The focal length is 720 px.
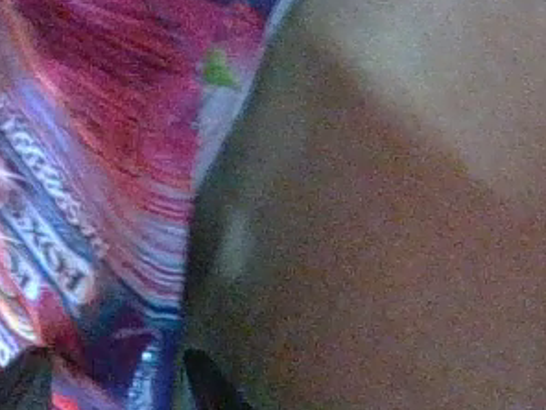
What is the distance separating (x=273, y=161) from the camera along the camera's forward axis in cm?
13.3

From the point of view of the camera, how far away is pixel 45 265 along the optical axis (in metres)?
0.137

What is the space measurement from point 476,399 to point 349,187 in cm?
3.8

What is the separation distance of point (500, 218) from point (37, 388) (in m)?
0.079

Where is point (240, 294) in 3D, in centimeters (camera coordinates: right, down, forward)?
(-0.7, 1.8, 14.2)

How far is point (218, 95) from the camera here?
0.118 meters

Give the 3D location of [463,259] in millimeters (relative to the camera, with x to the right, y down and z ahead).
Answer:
(26, 8, 104)

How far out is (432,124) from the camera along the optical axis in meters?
0.107

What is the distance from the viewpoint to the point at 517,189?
0.098 meters

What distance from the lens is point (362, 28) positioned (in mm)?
117

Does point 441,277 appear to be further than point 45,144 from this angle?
No

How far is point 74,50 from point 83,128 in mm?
13

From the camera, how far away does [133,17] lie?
0.378 ft

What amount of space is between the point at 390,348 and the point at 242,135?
0.050 m

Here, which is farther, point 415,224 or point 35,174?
point 35,174

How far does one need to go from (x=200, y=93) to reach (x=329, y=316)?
43mm

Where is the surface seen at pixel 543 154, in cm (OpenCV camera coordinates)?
(3.2, -0.6, 9.5)

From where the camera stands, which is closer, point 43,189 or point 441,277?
point 441,277

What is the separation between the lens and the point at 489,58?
0.101 metres

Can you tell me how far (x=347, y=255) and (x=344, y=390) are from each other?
23 mm

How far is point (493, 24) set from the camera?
10.0 centimetres
